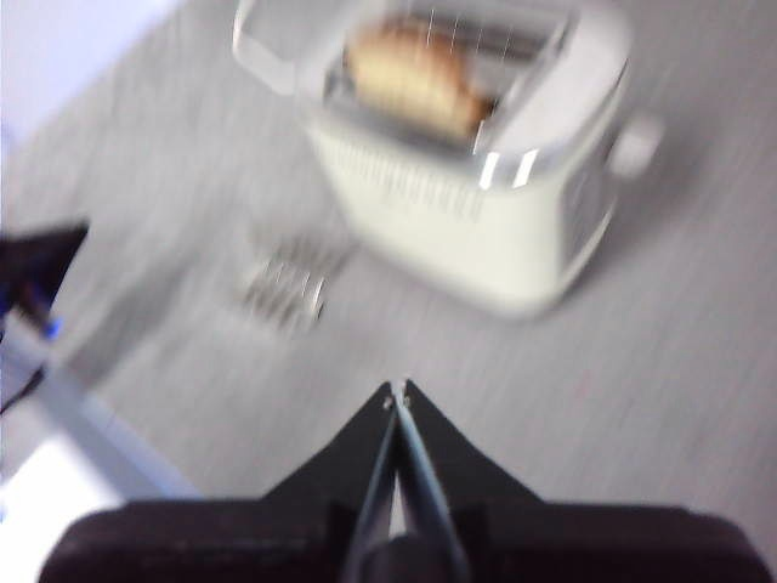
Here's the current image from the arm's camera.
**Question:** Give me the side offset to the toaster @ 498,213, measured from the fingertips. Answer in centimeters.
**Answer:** Estimate: 6.9 centimeters to the right.

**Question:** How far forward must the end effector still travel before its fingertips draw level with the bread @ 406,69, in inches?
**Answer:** About 11.5 inches.

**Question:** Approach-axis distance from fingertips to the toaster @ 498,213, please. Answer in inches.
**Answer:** About 10.6 inches.

